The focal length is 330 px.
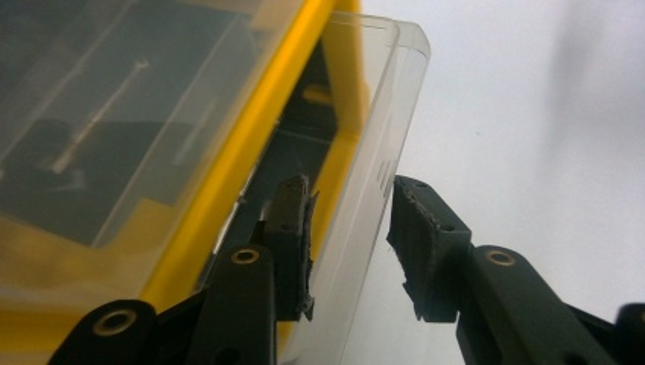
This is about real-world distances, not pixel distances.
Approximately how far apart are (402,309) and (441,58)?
183 mm

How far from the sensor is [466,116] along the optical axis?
0.221 metres

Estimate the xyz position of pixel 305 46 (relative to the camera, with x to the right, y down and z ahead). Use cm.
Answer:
(-0.5, -4.5, 10.8)

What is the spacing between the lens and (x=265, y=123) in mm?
98

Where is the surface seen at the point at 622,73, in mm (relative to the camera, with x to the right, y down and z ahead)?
(202, -72, 218)

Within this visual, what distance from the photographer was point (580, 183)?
7.48 inches

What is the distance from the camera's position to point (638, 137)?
0.197 metres

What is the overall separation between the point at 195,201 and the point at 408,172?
0.153 m

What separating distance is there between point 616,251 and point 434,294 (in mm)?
161

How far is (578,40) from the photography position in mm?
236

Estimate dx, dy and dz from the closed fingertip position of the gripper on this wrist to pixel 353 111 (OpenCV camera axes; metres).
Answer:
(0.007, -0.044, 0.063)

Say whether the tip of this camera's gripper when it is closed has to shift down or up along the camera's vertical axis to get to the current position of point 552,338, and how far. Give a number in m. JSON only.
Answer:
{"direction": "down", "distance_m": 0.017}

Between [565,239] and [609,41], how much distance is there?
0.520ft

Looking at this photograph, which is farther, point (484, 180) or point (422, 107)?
point (422, 107)

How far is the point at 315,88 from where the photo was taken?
169 millimetres

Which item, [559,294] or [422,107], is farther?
[422,107]

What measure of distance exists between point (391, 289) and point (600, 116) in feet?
0.568

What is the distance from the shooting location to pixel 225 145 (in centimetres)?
8.9

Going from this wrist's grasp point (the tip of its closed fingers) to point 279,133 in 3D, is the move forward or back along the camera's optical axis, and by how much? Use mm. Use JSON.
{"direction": "forward", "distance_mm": 92}

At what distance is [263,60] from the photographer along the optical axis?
0.325 ft

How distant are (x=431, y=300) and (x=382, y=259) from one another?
11.2 centimetres

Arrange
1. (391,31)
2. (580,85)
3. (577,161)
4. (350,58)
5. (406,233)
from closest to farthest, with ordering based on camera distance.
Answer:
1. (406,233)
2. (391,31)
3. (350,58)
4. (577,161)
5. (580,85)

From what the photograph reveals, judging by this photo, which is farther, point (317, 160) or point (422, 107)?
point (422, 107)

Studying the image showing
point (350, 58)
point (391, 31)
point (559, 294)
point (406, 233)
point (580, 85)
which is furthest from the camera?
point (580, 85)

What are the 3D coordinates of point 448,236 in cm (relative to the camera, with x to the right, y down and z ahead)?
(2.8, 1.2, 7.1)

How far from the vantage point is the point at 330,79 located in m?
0.159

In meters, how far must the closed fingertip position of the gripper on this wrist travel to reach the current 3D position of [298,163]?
0.089
